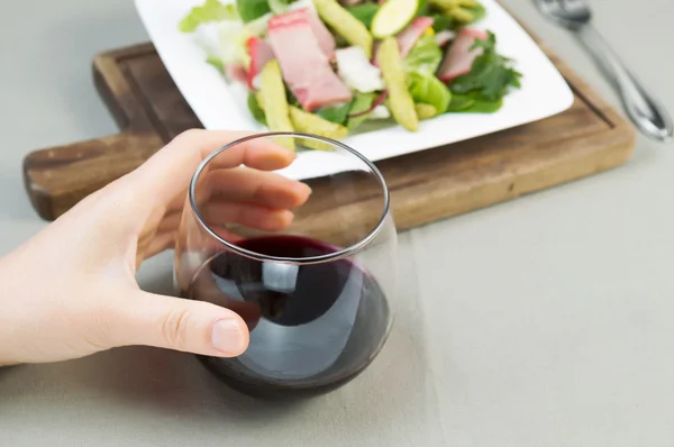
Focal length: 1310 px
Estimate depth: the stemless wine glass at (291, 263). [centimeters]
Close to 48.2 cm.
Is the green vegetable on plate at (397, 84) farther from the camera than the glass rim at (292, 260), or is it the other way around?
The green vegetable on plate, I'd say.
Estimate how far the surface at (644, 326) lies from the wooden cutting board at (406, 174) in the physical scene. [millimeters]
That's roughly 143 mm.
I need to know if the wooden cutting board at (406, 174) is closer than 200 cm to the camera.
yes
